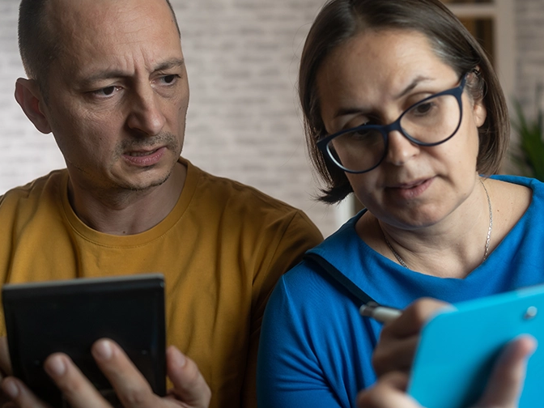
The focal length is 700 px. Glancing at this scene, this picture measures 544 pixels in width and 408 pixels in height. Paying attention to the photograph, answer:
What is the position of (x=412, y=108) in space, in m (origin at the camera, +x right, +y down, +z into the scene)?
(0.21, -0.14, 1.06)

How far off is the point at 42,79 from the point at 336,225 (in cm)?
403

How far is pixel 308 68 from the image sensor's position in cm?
120

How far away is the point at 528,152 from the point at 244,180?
2174 millimetres

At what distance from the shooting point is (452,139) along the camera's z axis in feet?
3.55

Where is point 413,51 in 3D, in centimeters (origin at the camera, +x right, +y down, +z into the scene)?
(22, -24, 108)

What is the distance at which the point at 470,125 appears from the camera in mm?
1134

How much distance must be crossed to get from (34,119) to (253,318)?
698mm

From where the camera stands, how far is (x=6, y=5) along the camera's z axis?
565 cm

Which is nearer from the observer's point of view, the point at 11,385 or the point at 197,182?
the point at 11,385

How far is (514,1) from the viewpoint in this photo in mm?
5315

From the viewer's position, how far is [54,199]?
5.15 feet

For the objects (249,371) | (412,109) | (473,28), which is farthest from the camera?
(473,28)

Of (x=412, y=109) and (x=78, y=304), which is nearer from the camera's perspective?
(x=78, y=304)

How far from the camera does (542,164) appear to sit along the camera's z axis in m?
4.53

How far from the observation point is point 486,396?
0.64 meters

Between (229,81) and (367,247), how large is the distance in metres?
4.47

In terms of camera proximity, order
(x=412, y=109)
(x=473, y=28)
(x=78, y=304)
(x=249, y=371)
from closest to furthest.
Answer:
(x=78, y=304)
(x=412, y=109)
(x=249, y=371)
(x=473, y=28)

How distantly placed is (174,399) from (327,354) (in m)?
0.31

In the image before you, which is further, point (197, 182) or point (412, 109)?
point (197, 182)

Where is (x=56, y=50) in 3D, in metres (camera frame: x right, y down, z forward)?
(-0.43, -0.31, 1.42)

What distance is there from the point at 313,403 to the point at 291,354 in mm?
86

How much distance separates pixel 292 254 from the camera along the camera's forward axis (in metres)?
1.40
